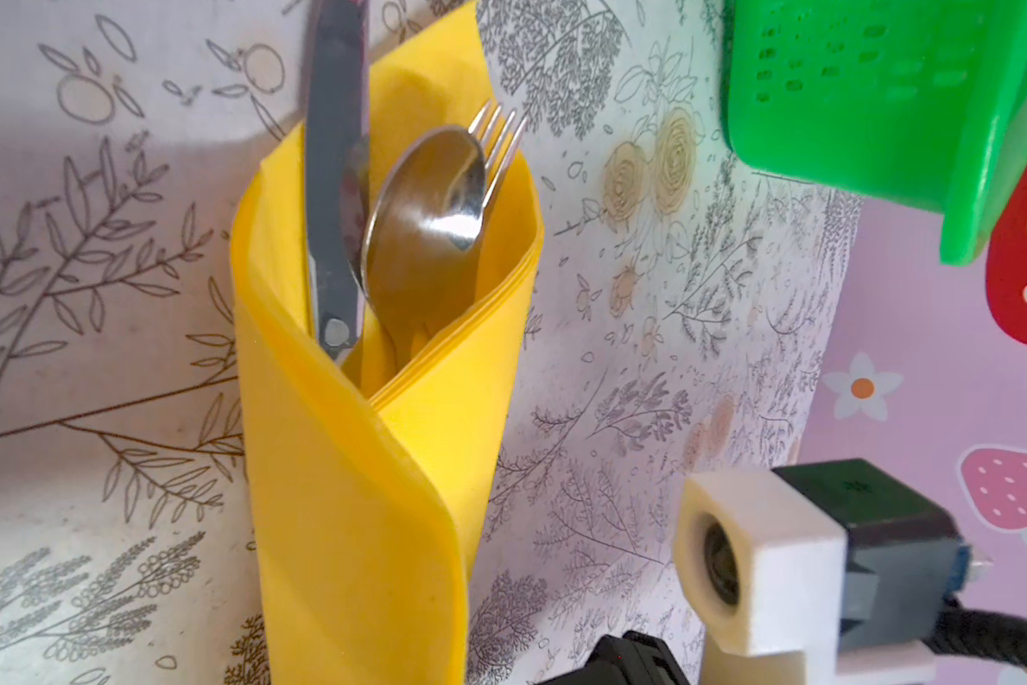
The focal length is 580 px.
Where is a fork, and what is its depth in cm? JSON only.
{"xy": [500, 136], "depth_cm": 15.7}
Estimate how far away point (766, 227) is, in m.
0.340
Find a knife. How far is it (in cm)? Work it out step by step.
Pixel: (339, 107)
Opposite edges: (304, 140), (367, 142)
Apparent size = √((367 - 304)² + (142 - 140)²) = 63 px
True size ≈ 1.4 cm
Distance = focal length × true size / apparent size = 580 × 1.4 / 63 = 12.9 cm
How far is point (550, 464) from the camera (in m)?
0.230
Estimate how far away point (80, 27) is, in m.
0.093
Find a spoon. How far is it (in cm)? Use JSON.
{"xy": [420, 269], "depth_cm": 14.1}
